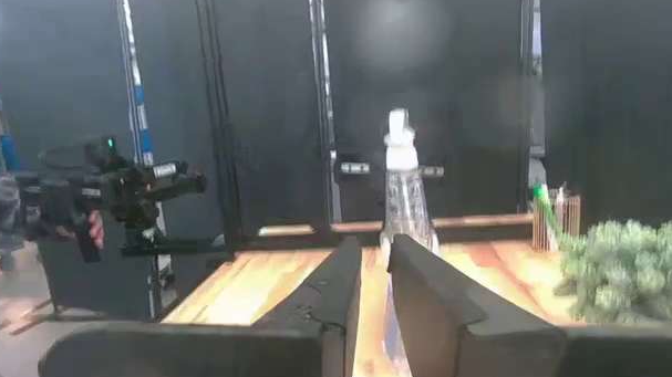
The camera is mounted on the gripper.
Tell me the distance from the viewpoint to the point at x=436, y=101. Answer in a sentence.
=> Along the camera's viewing axis, the point at x=436, y=101 is 91.4 centimeters out.
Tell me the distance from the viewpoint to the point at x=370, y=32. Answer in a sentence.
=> Along the camera's viewing axis, the point at x=370, y=32 is 90.1 centimeters out.
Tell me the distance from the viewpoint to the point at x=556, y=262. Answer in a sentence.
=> Along the camera's viewing axis, the point at x=556, y=262 is 62.3 centimeters out.
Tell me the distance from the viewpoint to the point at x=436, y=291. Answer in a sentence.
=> Along the camera's viewing axis, the point at x=436, y=291 is 7.0 centimeters out.
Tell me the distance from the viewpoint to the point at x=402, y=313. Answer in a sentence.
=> Along the camera's viewing axis, the point at x=402, y=313 is 9.1 centimeters out.
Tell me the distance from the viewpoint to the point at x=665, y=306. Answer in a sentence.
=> Along the camera's viewing axis, the point at x=665, y=306 is 30.6 centimeters out.
